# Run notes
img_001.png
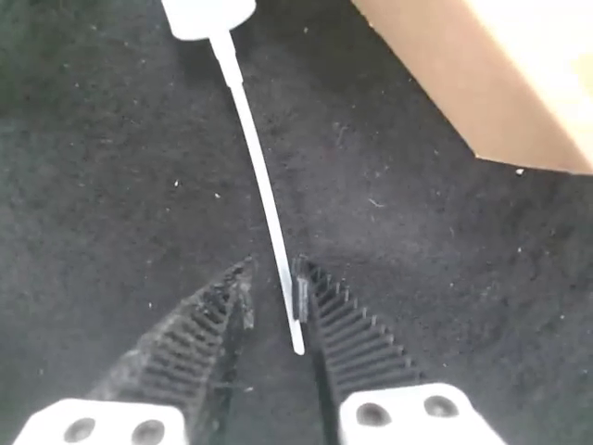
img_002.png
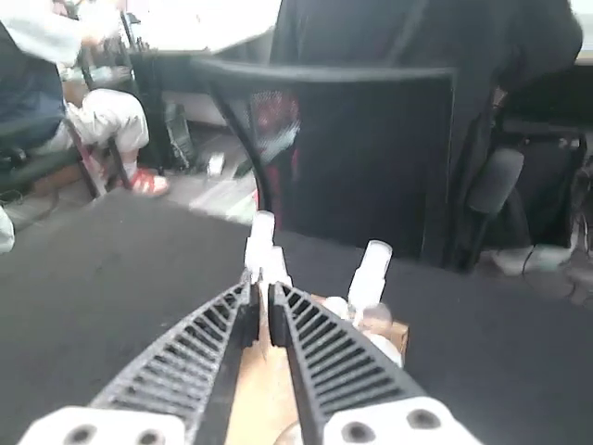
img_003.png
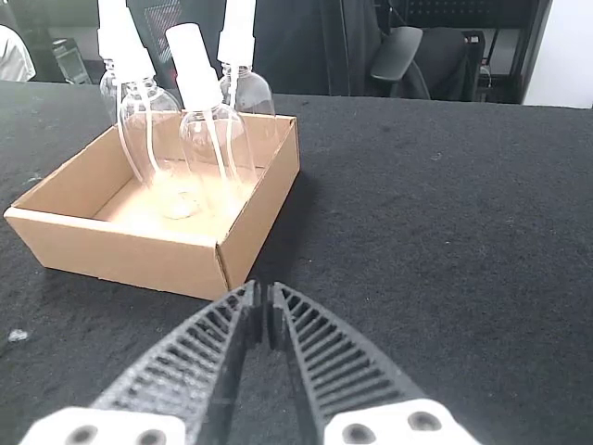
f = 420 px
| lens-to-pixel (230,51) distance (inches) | 10.7 |
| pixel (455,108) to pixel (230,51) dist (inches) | 8.8 |
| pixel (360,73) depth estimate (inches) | 29.7 |
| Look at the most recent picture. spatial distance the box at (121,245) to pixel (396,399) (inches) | 8.1 |
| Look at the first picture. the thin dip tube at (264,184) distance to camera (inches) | 5.4 |
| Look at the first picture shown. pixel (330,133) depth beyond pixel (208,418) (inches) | 1.9 |
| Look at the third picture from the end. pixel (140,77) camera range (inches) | 5.1 |
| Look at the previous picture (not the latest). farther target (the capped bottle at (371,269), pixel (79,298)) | pixel (79,298) |
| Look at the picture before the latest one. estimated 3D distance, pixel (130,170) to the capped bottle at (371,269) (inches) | 77.0 |
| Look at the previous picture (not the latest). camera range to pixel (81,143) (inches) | 72.1 |
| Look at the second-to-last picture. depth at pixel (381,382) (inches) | 3.6 |
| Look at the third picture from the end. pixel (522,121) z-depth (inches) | 3.8 |
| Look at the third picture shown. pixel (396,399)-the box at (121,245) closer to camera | pixel (396,399) |
